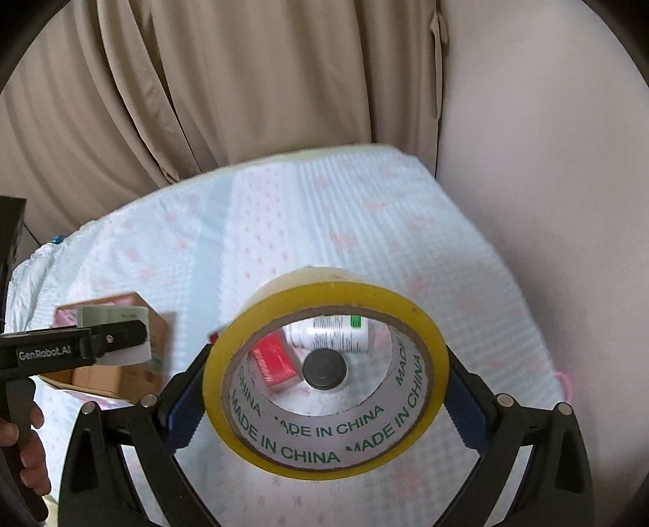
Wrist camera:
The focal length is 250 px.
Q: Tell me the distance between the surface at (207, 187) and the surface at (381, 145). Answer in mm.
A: approximately 550 mm
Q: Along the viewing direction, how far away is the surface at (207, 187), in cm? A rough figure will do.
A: approximately 63 cm
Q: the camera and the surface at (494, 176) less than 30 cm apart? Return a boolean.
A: false
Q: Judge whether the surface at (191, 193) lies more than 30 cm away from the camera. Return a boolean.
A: true
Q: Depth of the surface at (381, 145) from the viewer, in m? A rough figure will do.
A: approximately 0.71 m
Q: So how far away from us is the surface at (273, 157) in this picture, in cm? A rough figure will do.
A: approximately 68 cm
